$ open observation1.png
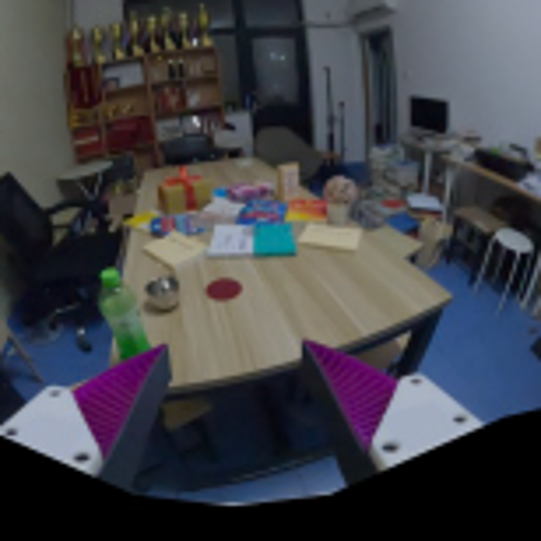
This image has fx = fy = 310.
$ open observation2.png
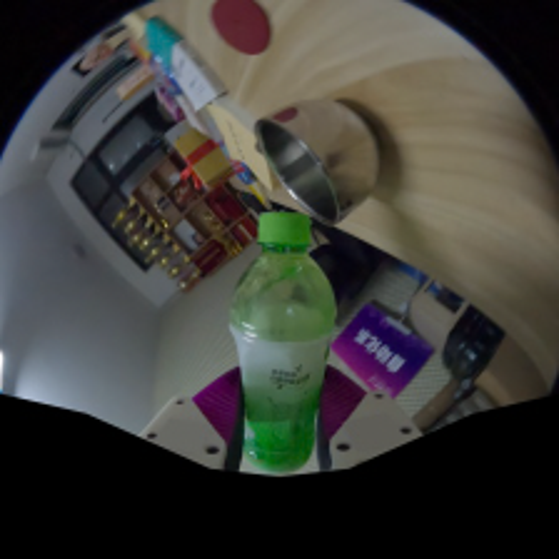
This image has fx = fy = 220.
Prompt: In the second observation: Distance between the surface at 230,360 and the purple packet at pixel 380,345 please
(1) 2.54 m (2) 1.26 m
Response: 2

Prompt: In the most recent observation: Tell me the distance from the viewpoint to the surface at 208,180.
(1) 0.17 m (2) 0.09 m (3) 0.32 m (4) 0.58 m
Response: 4

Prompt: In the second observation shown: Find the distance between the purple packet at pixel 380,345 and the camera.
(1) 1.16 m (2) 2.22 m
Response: 1

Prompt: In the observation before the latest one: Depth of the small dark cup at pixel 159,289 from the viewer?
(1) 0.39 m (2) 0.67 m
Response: 2

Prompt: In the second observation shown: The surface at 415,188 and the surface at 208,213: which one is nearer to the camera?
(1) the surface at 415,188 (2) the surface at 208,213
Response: 1

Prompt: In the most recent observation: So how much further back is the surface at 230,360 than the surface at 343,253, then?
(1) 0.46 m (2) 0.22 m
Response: 1

